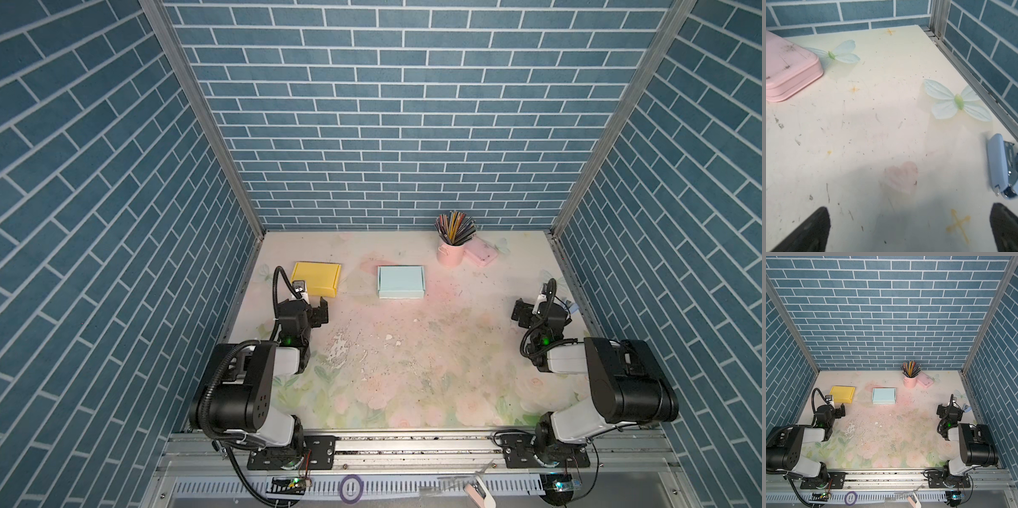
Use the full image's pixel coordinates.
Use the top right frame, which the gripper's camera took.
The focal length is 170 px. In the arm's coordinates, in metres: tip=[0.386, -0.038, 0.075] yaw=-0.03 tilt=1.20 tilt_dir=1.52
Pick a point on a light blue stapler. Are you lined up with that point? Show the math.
Light blue stapler: pixel (1009, 166)
Where the gripper would land if lowered vertically: (903, 236)
Gap right in the picture ≈ 0.106 m
Gap up in the picture ≈ 0.052 m
Picture right, in the arm's axes = (cos(yaw), sin(yaw)) = (cos(-0.03), sin(-0.03)) = (1.000, -0.030)
Picture up, in the arm's axes = (-sin(yaw), cos(yaw)) = (0.030, 1.000)
Move = gap right × picture right + gap up × picture up = 0.106 × (1.000, -0.030) + 0.052 × (0.030, 1.000) = (0.108, 0.049) m
Goal = tip + move = (0.386, -0.038) + (0.108, 0.049) = (0.494, 0.011) m
Distance to move = √(0.108² + 0.049²) = 0.119 m
Lined up (within 0.02 m)? 0.119 ≥ 0.02, so no
